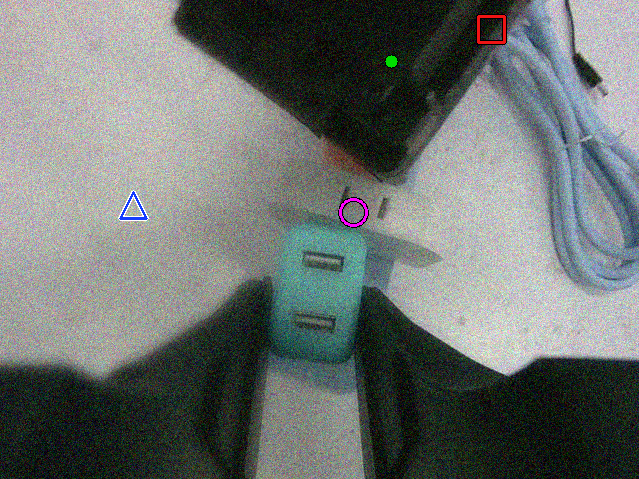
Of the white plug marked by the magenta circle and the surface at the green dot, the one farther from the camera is the white plug marked by the magenta circle.
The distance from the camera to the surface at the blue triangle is 23.0 cm.
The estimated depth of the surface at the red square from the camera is 8.9 cm.
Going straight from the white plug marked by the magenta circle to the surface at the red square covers 6.9 cm.
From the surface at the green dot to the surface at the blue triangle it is 18.6 cm.
